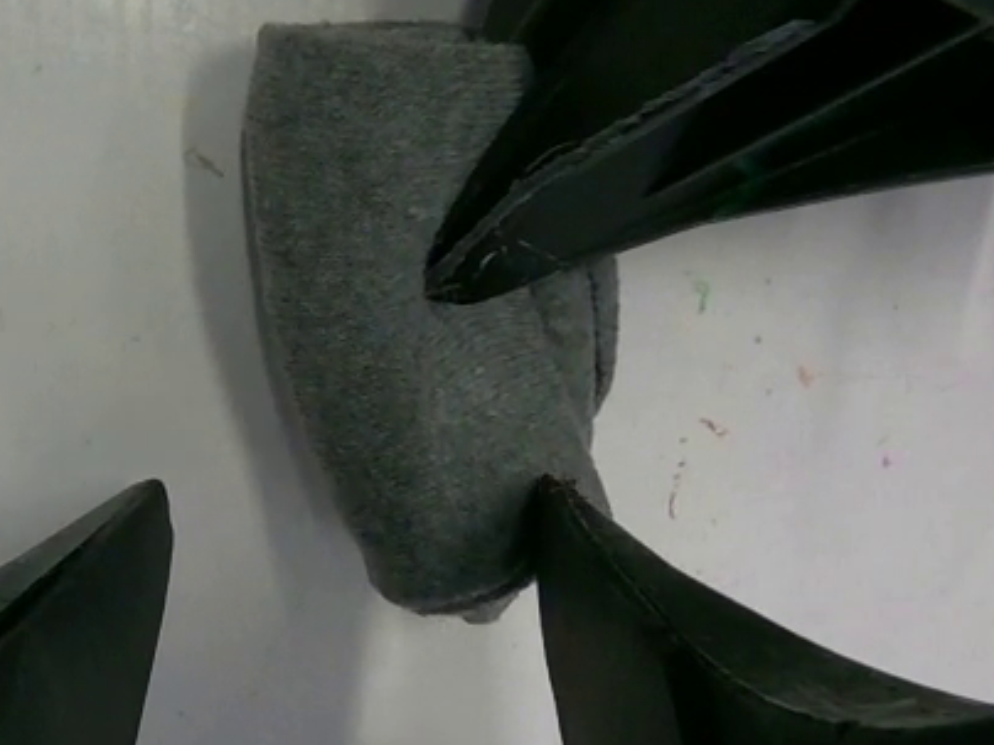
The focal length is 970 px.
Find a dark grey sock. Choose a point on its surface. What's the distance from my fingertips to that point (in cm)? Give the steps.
Where the fingertips would meet: pixel (346, 506), depth ≈ 14.9 cm
Dark grey sock: pixel (436, 409), depth ≈ 14.9 cm
Forward = object depth - fingertip depth = 14.9 - 14.9 = 0.0 cm
Right of the fingertips ≈ 1.4 cm
Down from the fingertips ≈ -1.5 cm
Straight-line distance = √(forward² + right² + down²) = √(0.0² + 1.4² + (-1.5)²) = 2.1 cm
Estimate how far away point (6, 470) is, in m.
0.152
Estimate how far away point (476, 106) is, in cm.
13.2
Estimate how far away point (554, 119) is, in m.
0.126
